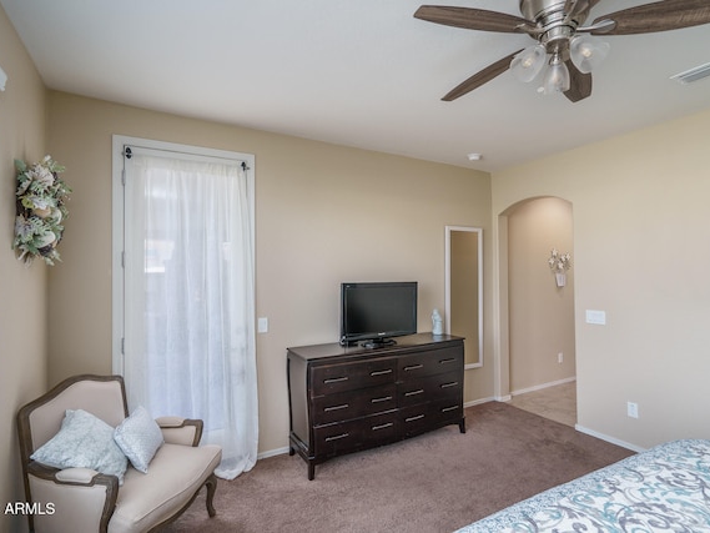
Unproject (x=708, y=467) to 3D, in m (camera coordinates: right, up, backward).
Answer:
(1.48, -0.84, -1.56)

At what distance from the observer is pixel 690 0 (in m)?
1.30

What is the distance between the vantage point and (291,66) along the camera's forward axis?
225cm

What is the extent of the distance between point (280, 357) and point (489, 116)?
2.61 metres

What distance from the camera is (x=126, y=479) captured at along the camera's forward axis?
1.99m

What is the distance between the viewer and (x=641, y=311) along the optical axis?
3.21 meters

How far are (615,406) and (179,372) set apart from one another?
3.73 m

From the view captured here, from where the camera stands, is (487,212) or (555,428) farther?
(487,212)

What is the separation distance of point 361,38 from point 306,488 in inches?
114

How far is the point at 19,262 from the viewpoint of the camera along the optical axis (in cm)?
200

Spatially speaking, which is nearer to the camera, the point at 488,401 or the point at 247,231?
the point at 247,231

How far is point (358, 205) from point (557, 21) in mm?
2421

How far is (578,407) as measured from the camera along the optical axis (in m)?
3.67

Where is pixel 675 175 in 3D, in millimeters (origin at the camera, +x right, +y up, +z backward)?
(2580, 732, -2998)

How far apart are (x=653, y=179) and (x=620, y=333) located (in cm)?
136

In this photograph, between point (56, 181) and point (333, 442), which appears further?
point (333, 442)

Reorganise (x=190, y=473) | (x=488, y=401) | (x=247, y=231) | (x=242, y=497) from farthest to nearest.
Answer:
(x=488, y=401) > (x=247, y=231) > (x=242, y=497) > (x=190, y=473)

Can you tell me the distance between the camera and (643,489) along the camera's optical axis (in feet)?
4.63

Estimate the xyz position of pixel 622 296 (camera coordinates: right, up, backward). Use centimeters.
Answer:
(239, -27, -335)

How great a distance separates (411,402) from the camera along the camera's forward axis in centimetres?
334

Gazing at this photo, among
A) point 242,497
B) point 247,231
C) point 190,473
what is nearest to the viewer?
point 190,473

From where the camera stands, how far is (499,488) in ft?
8.74

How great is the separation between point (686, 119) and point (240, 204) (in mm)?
3604
